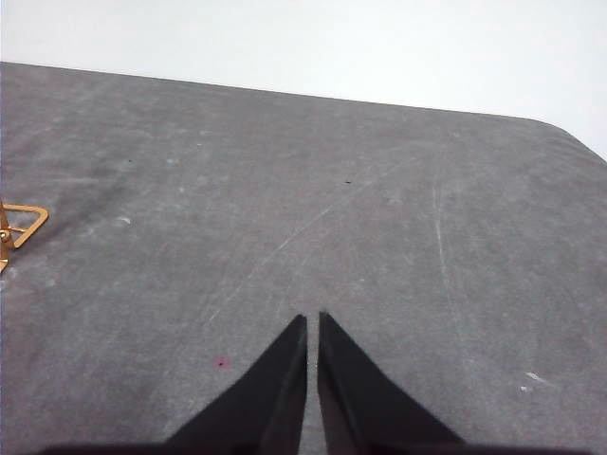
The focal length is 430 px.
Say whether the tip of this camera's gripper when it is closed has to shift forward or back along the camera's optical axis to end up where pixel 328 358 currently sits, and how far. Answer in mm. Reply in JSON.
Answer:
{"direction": "back", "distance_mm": 27}

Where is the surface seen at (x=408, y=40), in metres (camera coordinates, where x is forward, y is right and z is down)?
(0.618, 0.140, -0.268)

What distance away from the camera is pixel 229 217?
369 mm

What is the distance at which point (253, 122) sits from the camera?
557 millimetres

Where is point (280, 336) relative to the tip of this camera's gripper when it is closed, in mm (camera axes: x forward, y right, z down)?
(-17, -9, -2)

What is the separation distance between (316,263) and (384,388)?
0.818 ft

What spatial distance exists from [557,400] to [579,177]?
0.369m

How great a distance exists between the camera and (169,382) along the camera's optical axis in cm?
23.3

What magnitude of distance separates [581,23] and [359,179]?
1.397 feet

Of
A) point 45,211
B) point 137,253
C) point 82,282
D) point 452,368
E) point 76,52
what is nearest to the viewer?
point 452,368

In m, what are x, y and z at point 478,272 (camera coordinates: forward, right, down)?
(0.343, 0.134, 0.037)

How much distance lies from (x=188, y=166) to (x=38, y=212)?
142 mm

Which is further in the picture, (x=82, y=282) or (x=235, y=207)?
(x=235, y=207)

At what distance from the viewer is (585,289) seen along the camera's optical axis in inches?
13.37

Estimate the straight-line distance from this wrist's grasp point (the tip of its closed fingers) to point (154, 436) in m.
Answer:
0.135

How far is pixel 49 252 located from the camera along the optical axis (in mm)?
308

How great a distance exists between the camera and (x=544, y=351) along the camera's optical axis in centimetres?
28.1

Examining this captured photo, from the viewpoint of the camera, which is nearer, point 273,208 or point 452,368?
point 452,368

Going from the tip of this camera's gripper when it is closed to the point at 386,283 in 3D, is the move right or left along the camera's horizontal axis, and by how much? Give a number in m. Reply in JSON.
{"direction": "right", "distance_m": 0.055}

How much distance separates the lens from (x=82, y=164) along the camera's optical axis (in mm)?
417

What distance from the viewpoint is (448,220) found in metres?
0.405

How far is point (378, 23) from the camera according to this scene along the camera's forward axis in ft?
1.992

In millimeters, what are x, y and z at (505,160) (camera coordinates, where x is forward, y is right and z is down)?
(545, 246, -83)

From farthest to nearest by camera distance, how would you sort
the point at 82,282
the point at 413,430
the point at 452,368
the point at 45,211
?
the point at 45,211 > the point at 82,282 > the point at 452,368 > the point at 413,430

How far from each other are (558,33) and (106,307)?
66.7 centimetres

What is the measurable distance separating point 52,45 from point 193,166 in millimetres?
390

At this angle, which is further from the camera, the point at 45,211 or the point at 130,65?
the point at 130,65
